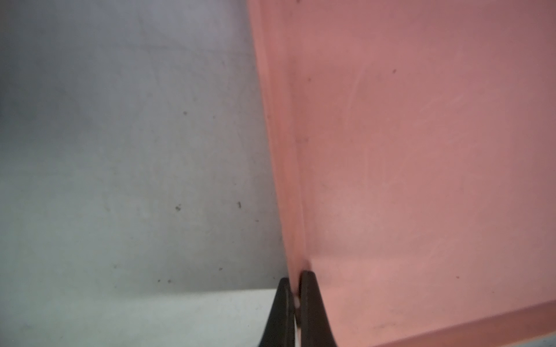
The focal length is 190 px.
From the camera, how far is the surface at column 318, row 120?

~6.9 cm

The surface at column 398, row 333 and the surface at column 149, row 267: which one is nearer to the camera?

the surface at column 149, row 267

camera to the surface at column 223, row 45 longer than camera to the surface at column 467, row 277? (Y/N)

N

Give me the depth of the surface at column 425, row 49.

~6.6 cm

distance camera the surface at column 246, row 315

~10.0 cm

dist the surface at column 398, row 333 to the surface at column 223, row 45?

~16.7 cm

